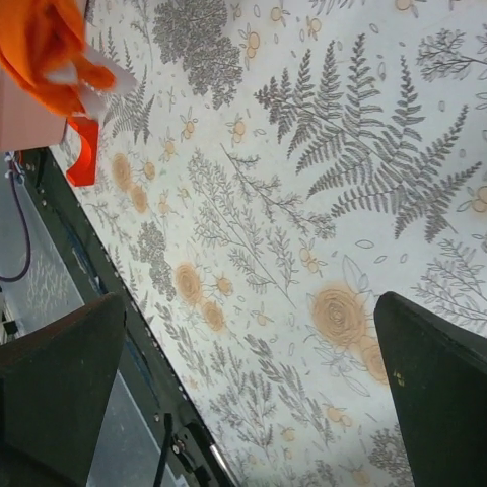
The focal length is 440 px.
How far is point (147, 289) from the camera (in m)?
0.48
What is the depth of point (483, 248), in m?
0.22
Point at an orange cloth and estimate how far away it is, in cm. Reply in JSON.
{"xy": [28, 30], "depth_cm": 22.4}
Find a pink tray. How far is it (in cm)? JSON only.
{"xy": [22, 127], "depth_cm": 51.1}
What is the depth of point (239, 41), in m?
0.31
